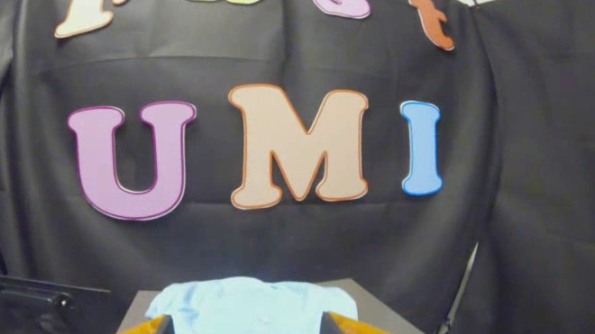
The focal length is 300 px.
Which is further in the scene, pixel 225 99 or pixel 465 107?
pixel 465 107

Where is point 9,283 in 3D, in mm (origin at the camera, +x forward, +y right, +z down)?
(292, -507, 226)

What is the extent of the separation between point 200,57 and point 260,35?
0.154m

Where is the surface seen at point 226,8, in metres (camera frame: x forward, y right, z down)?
(0.619, -0.153, -0.458)

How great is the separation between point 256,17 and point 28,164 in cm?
71.3

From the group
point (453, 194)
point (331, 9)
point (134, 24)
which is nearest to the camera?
point (134, 24)

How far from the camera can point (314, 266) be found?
0.691m

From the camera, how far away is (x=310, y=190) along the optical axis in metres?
0.679

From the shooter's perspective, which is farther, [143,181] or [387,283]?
[387,283]

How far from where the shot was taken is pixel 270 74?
25.29 inches

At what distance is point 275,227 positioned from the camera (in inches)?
26.21

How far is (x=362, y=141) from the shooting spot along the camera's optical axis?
710 mm

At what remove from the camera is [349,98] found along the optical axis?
690mm

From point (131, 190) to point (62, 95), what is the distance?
1.093 ft

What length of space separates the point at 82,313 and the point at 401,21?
112.9cm

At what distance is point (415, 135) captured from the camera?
0.751m

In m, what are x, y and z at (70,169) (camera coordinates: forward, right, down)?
(0.554, -0.534, -0.008)

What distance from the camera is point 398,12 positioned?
75.3 centimetres

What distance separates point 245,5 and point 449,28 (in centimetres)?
68.8

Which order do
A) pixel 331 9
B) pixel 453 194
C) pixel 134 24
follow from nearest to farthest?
pixel 134 24
pixel 331 9
pixel 453 194

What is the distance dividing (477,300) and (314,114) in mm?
989

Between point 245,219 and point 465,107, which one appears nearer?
point 245,219

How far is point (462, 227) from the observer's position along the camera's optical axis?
2.670ft
